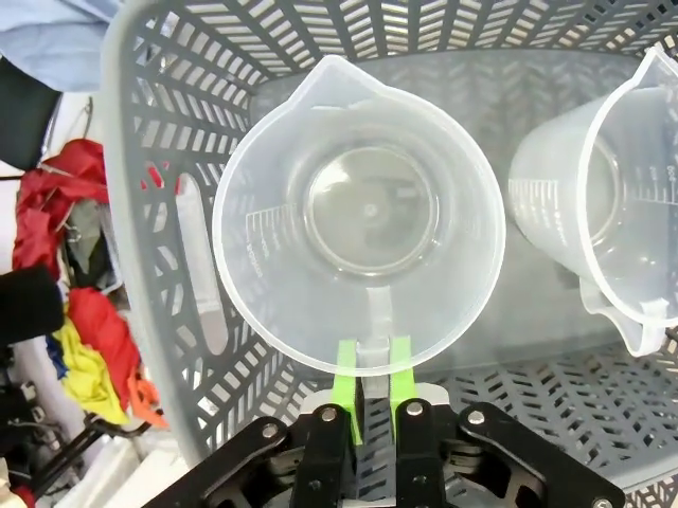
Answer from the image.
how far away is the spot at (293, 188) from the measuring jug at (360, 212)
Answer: 4.3 cm.
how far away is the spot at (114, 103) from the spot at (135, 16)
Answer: 3.4 cm.
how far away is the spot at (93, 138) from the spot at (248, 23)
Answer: 141.8 cm.
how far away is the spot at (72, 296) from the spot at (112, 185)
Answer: 131.8 cm.
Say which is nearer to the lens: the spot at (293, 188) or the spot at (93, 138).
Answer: The spot at (293, 188).
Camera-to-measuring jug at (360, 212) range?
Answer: 21.3 cm.
